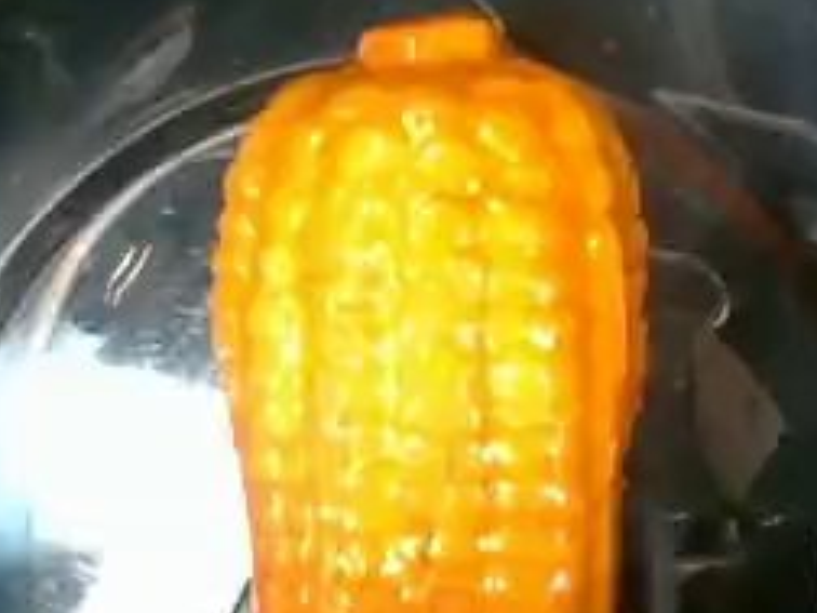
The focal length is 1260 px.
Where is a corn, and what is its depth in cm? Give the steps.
Pixel: (429, 251)
Endpoints: (248, 491), (617, 491)
Apparent span = 617 − 248 = 369 px
Actual span ≈ 3.6 cm
Depth = focal length × actual span ÷ apparent span = 1260 × 3.6 ÷ 369 = 12.3 cm
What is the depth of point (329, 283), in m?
0.119
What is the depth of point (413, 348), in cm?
11.8
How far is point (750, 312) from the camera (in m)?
0.175
